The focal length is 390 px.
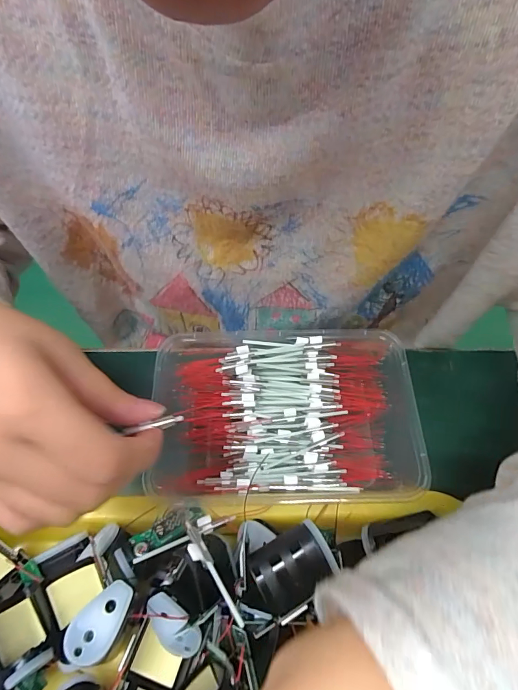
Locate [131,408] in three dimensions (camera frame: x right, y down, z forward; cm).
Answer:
(-5.9, 2.9, 17.9)

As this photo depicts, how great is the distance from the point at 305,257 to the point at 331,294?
0.036 m

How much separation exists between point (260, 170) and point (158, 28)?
68 mm

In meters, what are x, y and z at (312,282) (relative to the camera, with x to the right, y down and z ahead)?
(0.036, -0.042, 0.258)

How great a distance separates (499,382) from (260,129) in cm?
25.3

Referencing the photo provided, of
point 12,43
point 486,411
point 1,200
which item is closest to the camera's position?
point 12,43

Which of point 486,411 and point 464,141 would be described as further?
point 486,411

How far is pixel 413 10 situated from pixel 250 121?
0.075 metres

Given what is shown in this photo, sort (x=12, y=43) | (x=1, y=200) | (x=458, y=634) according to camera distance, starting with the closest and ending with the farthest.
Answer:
(x=458, y=634) → (x=12, y=43) → (x=1, y=200)

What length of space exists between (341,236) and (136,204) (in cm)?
12.1

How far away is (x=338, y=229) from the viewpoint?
0.226 m

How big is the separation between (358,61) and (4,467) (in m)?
0.207

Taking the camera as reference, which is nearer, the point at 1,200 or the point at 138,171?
the point at 138,171

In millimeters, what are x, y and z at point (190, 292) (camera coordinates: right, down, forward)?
(-48, -36, 270)

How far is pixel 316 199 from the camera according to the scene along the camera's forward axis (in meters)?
0.211

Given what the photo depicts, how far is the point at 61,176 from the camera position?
0.212 meters

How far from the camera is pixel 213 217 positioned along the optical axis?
0.223m

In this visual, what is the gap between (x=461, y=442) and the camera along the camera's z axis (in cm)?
28.7

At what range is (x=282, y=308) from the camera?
0.284m

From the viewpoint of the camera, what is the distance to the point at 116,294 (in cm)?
33.3

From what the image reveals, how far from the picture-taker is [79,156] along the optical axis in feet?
0.663

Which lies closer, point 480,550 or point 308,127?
point 480,550

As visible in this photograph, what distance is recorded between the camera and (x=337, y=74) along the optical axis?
16.5 centimetres
